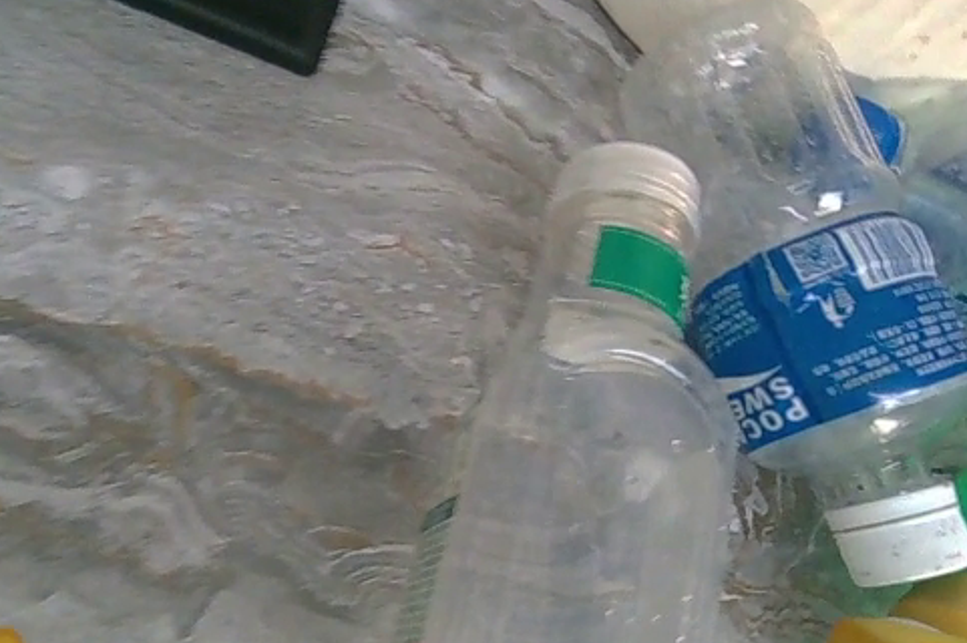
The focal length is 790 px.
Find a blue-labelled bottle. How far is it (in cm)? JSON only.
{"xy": [827, 326], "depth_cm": 19.4}
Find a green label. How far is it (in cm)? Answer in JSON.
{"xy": [634, 262], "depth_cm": 18.8}
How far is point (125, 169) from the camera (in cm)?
20.7
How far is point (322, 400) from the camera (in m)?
0.204
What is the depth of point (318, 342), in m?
0.208
